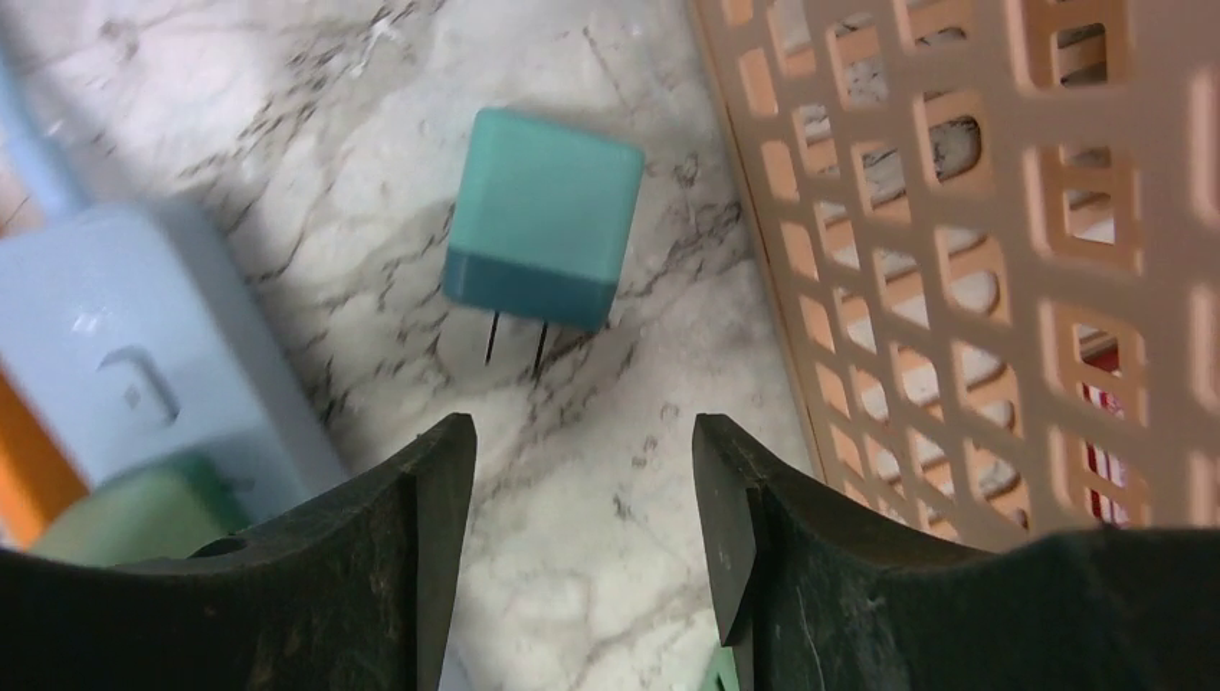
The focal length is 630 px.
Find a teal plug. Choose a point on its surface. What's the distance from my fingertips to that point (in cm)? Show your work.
Where the fingertips would meet: pixel (585, 426), depth ≈ 14.9 cm
Teal plug: pixel (548, 193), depth ≈ 14.1 cm
Ahead = object depth − fingertip depth = 14.1 − 14.9 = -0.8 cm
Right of the fingertips ≈ -0.8 cm
Down from the fingertips ≈ -5.4 cm
Total distance = √(ahead² + right² + down²) = √((-0.8)² + (-0.8)² + (-5.4)²) = 5.5 cm
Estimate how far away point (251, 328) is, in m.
0.153
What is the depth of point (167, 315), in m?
0.134
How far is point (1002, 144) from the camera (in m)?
0.082
